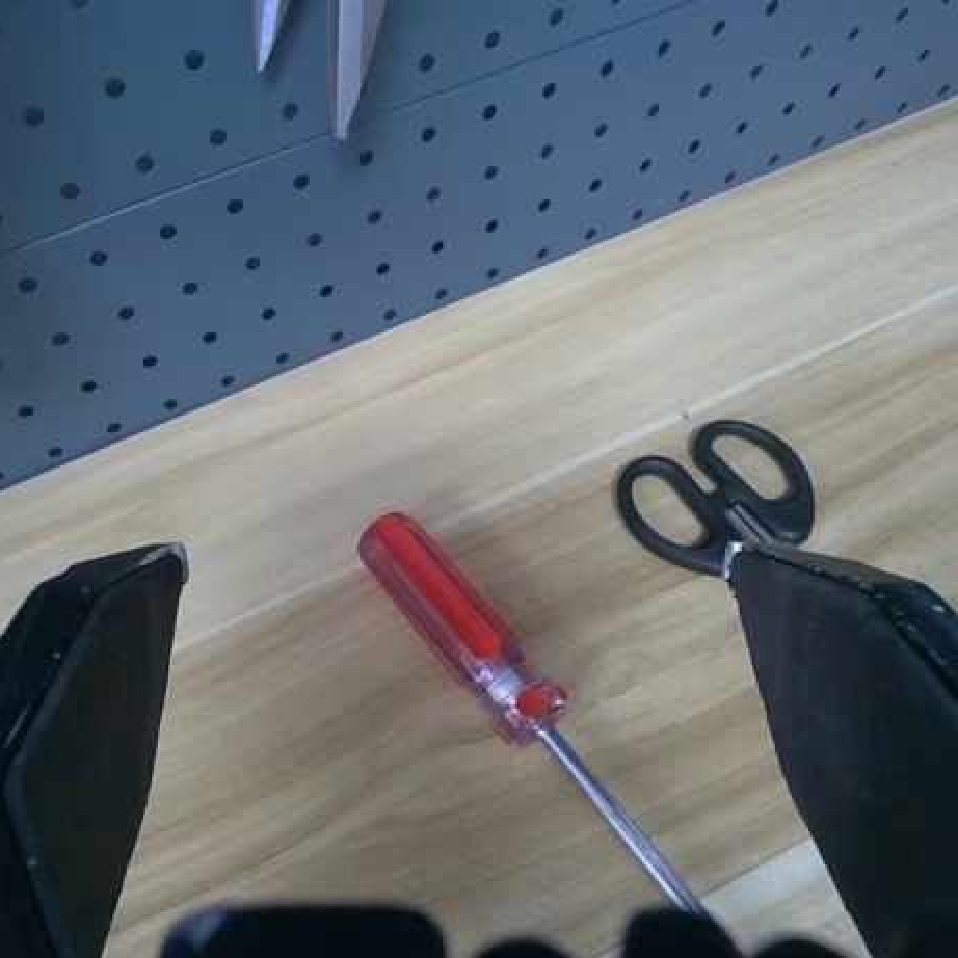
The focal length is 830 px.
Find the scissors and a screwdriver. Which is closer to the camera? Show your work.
Scissors: pixel (724, 497), depth ≈ 27.0 cm
Screwdriver: pixel (456, 643), depth ≈ 24.1 cm
Compare the depths: 24.1 < 27.0
Answer: screwdriver
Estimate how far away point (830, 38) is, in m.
0.33
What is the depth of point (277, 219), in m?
0.28
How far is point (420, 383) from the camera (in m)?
0.32
